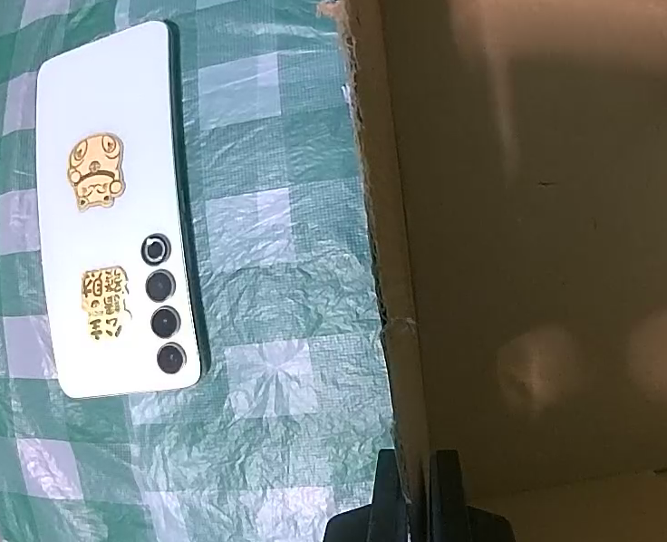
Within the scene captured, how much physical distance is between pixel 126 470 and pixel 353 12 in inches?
8.34

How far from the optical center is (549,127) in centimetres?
20.3

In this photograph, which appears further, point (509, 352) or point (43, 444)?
point (43, 444)

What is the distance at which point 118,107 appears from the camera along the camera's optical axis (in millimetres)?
227

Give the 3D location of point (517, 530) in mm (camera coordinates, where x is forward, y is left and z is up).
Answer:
(167, -61, -89)

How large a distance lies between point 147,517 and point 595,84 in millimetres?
271

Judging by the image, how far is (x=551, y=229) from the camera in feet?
0.663

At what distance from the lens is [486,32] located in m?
0.207

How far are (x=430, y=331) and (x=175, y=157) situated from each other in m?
0.126

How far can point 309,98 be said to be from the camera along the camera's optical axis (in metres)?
0.218

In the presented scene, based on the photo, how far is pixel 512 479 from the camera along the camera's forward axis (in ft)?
0.655

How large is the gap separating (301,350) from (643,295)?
0.139 m

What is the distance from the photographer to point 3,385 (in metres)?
0.242

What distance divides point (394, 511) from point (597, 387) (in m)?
0.138

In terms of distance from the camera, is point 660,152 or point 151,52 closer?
point 660,152

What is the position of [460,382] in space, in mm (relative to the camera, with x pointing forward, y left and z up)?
(204, -48, -42)

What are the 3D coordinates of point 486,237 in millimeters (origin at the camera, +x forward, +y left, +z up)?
(205, -58, 13)

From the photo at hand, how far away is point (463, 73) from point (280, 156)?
0.080 m

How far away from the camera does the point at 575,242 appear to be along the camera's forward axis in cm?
20.1

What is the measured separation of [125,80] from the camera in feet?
0.744

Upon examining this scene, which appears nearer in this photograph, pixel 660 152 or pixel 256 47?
pixel 660 152
